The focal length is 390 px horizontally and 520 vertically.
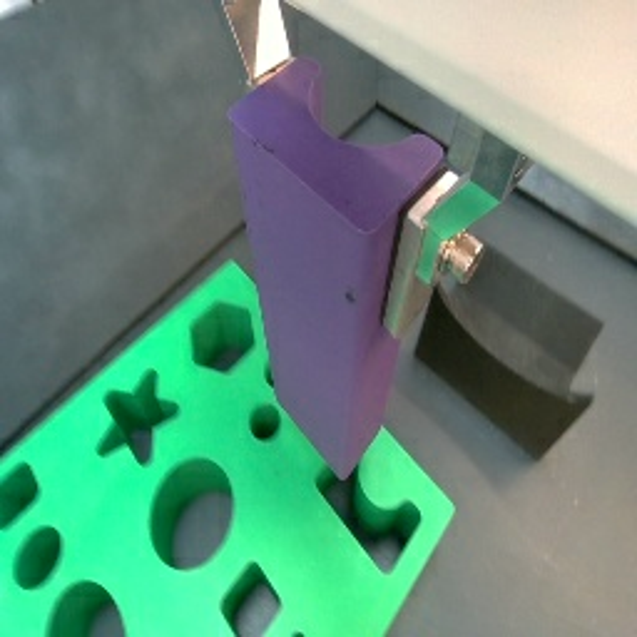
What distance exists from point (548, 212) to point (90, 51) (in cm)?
48.6

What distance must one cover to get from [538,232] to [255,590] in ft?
1.306

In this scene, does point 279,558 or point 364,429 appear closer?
point 364,429

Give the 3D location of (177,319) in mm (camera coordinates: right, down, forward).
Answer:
(-107, -1, 311)

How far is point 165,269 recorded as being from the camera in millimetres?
379

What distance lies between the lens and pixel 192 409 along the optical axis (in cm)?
27.6

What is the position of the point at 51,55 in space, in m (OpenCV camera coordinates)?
(-0.218, -0.167, 0.324)

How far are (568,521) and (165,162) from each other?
41.5 cm

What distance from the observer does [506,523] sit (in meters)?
0.290

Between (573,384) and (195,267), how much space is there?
1.199 feet

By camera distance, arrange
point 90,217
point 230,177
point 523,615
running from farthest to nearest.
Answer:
point 230,177 > point 90,217 > point 523,615

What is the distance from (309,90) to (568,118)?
9.1cm

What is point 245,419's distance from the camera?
0.273m

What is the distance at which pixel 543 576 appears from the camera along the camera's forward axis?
10.78 inches

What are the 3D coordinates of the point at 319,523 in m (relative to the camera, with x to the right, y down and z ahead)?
(0.005, 0.094, 0.241)

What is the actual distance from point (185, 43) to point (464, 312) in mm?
338

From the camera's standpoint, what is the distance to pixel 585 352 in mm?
335

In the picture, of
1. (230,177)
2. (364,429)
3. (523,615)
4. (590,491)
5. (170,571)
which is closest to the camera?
(364,429)

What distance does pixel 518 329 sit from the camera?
0.361m

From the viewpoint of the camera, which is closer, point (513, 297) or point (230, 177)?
point (513, 297)

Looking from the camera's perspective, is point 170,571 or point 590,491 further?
point 590,491

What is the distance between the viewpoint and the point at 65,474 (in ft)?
0.835

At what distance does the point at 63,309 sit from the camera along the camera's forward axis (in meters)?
0.331
